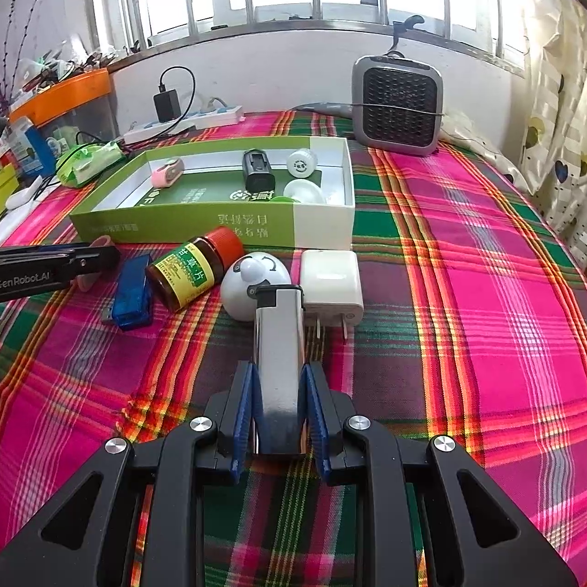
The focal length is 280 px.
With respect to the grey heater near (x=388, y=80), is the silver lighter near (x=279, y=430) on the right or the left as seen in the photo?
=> left
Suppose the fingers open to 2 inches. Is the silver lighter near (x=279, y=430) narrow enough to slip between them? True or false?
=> true
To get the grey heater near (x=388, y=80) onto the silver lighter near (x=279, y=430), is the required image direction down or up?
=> down
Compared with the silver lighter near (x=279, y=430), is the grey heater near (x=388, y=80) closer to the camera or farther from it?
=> farther
